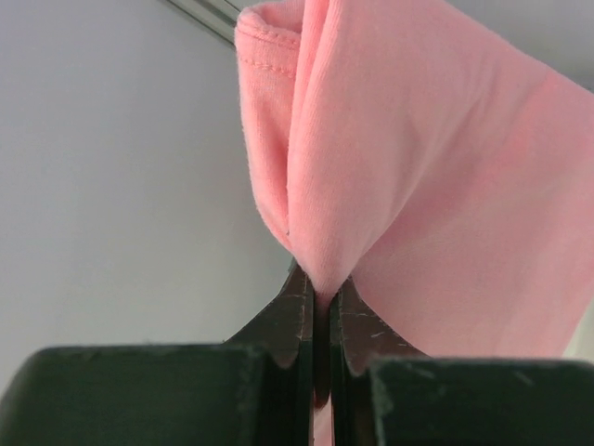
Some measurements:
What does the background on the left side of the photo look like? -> Plain and pale grey
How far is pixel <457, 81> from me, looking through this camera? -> About 134 millimetres.
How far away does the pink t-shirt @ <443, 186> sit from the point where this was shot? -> About 151 millimetres.
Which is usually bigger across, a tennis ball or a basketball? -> A basketball is bigger across than a tennis ball.
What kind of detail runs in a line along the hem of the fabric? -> Stitching
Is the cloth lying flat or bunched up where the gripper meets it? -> Bunched up
